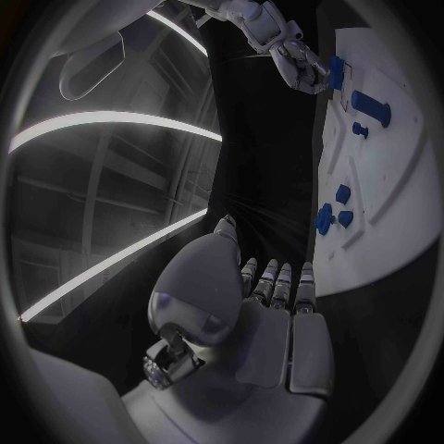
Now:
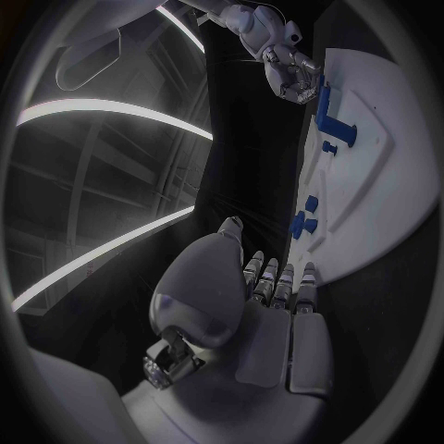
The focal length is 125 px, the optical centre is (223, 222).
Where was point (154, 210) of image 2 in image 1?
[167, 215]
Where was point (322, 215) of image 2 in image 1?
[358, 206]
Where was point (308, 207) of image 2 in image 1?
[340, 198]
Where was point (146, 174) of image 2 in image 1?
[158, 180]
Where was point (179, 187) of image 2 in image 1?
[191, 191]
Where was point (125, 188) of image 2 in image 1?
[137, 196]
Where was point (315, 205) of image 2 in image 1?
[348, 195]
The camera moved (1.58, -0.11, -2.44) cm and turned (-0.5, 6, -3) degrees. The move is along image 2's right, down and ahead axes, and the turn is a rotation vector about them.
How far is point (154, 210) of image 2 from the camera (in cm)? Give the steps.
Match in image 1: (167, 215)
Lens distortion: too large to triangulate
Depth by eye ~ 222.8 cm
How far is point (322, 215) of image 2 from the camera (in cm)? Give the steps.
Match in image 1: (358, 206)
Lens distortion: too large to triangulate
Depth by eye ~ 13.1 cm
